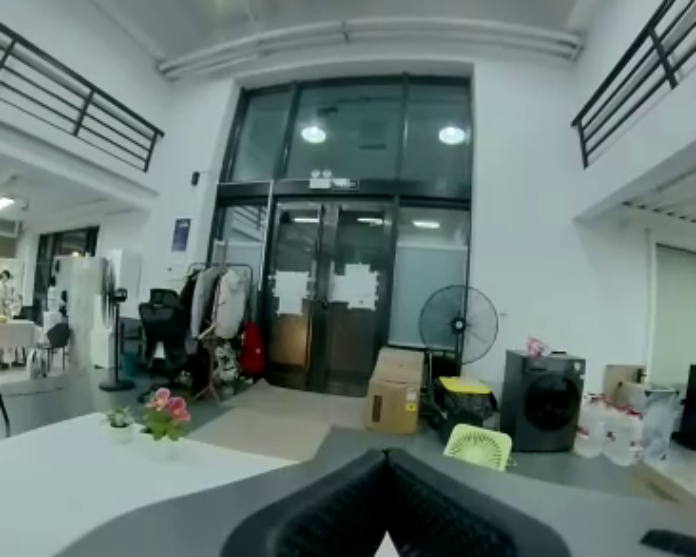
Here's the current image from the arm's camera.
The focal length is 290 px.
> Guess how far point x=128, y=301 is from the lens.
(A) 7.2m
(B) 4.2m
(B)
> I need to know which of point x=495, y=263 and point x=221, y=217 is farther from the camera.
(A) point x=221, y=217
(B) point x=495, y=263
(A)
> Need depth of point x=453, y=107 from the camera.
(A) 5.9m
(B) 2.6m
(C) 3.9m
(C)
> camera to point x=187, y=126 distance pls
(A) 9.3m
(B) 4.6m
(B)
